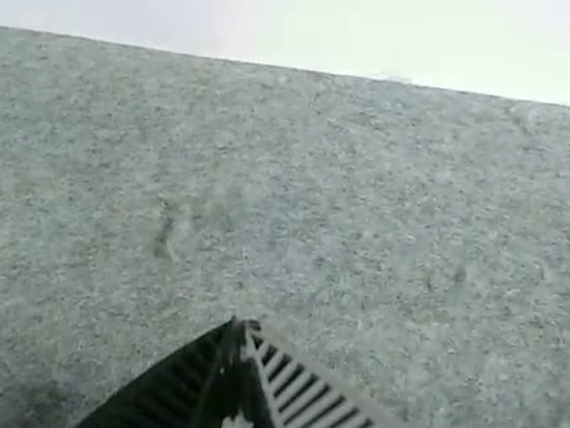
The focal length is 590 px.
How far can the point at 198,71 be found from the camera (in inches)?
17.02

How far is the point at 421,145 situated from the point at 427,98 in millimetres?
64

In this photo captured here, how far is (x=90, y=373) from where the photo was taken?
22.8 cm

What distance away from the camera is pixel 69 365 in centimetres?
23.0

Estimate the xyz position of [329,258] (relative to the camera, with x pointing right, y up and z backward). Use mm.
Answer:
(22, -22, -292)

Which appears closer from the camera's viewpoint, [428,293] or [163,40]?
[428,293]

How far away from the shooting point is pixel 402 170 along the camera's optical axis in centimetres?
35.9

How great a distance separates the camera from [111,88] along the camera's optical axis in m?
0.402

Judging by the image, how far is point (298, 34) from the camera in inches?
17.24

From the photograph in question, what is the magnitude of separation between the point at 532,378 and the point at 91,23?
38.5cm

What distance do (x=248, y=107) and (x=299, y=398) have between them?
315 mm

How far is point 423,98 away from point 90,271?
271 millimetres

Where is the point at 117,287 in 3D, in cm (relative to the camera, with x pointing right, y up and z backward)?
(-7.5, -3.3, -26.4)

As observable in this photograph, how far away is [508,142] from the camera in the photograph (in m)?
0.394

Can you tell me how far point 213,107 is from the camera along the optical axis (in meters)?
0.396

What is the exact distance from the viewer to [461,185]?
0.352 metres

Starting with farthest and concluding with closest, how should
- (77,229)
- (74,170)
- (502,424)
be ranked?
1. (74,170)
2. (77,229)
3. (502,424)

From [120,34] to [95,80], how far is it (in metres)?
0.063

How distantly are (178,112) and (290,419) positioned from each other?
12.38 inches

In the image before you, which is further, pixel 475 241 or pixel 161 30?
pixel 161 30

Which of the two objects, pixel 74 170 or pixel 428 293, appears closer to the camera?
pixel 428 293

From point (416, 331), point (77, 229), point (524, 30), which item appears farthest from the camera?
point (524, 30)

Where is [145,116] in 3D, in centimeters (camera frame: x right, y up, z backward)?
(-8.9, 6.2, -38.0)
